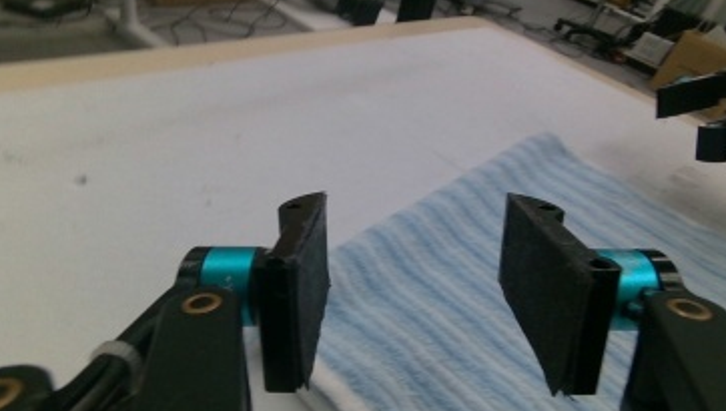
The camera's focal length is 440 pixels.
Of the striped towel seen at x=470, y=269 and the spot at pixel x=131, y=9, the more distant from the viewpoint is the spot at pixel x=131, y=9.
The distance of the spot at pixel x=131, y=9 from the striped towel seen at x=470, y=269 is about 190cm.
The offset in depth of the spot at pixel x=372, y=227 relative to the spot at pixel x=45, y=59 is -128cm.
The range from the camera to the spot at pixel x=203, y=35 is 191cm.
